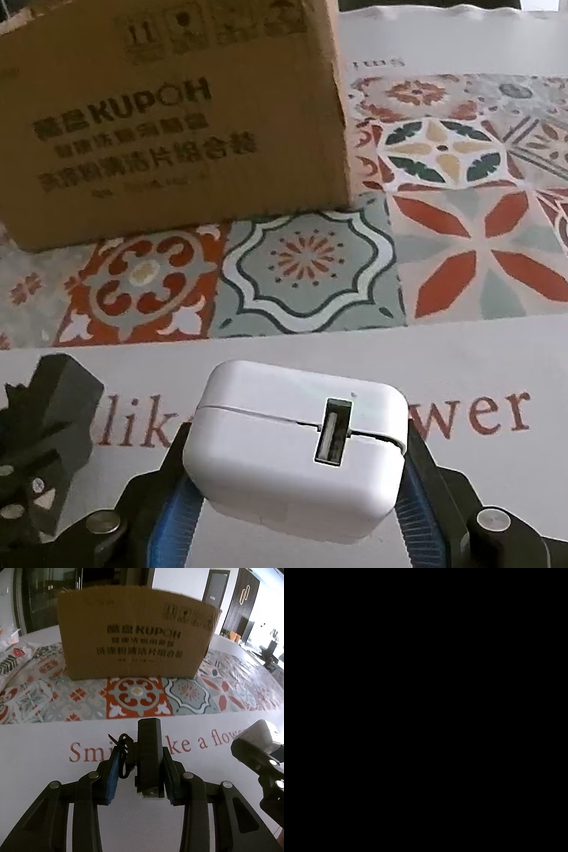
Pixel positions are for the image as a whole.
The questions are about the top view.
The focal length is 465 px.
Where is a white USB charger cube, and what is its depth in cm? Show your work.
Position in the image: (300, 447)
Edges: (189, 435), (402, 471)
Size in the image = √((402 − 189)² + (471 − 435)²) = 216 px
Physical size ≈ 4.1 cm
Distance from the camera = focal length × physical size ÷ size in the image = 465 × 4.1 ÷ 216 = 8.8 cm
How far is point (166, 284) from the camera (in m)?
0.24
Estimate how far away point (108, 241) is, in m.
0.28
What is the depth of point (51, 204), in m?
0.25
